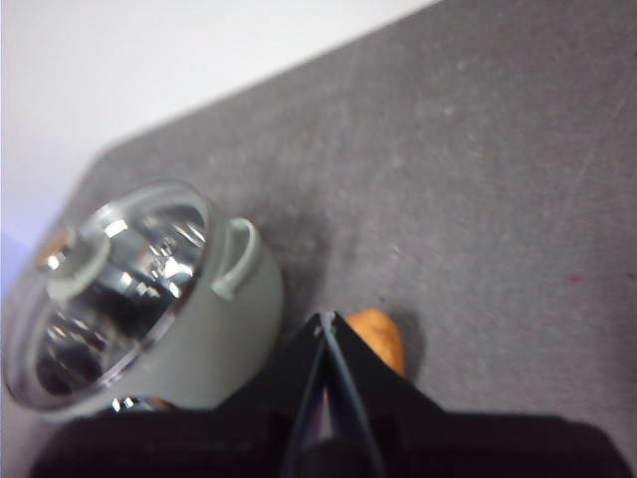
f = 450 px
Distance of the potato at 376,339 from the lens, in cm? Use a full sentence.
In camera coordinates, the potato at 376,339 has a depth of 34.2 cm.
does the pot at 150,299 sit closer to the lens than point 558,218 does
no
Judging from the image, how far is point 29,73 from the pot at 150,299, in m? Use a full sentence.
The vector from point 29,73 to the pot at 150,299 has a length of 0.704 m.
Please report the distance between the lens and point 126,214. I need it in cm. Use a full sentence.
Point 126,214 is at a depth of 47.1 cm.
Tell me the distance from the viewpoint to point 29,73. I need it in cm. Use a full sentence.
Along the camera's viewing axis, point 29,73 is 90.8 cm out.
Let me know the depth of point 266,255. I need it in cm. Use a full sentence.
In camera coordinates, point 266,255 has a depth of 45.1 cm.
